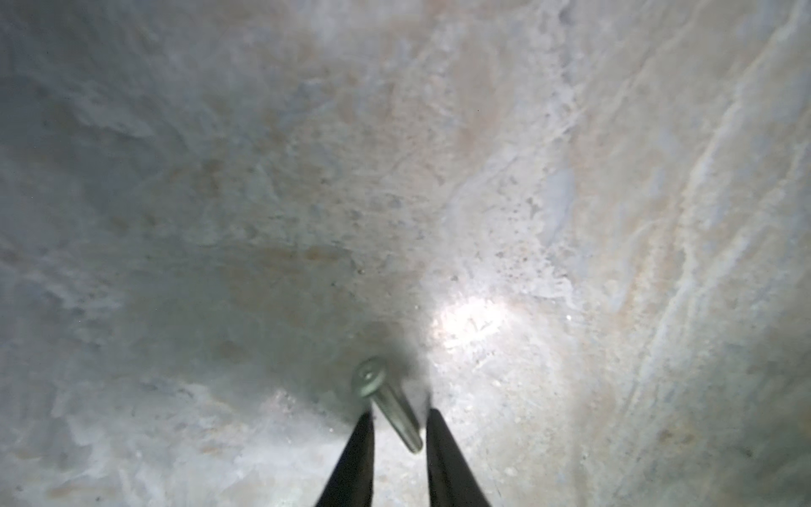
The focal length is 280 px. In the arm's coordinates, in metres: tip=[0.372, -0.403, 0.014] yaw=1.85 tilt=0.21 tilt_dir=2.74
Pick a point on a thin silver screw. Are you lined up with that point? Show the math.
Thin silver screw: pixel (388, 405)
Where the gripper would land: (402, 416)
Error right in the picture ≈ -0.004 m
Error up in the picture ≈ 0.006 m
Picture right, in the arm's axes = (cos(yaw), sin(yaw)) = (cos(1.85), sin(1.85)) = (-0.276, 0.961)
Picture up, in the arm's axes = (-sin(yaw), cos(yaw)) = (-0.961, -0.276)
Move = error right × picture right + error up × picture up = -0.004 × (-0.276, 0.961) + 0.006 × (-0.961, -0.276) = (-0.005, -0.005) m
New position = tip + move = (0.372, -0.403) + (-0.005, -0.005) = (0.367, -0.408) m
Length of the move = √((-0.005)² + (-0.005)²) = 0.007 m
Lined up (within 0.02 m)? 0.007 < 0.02, so yes
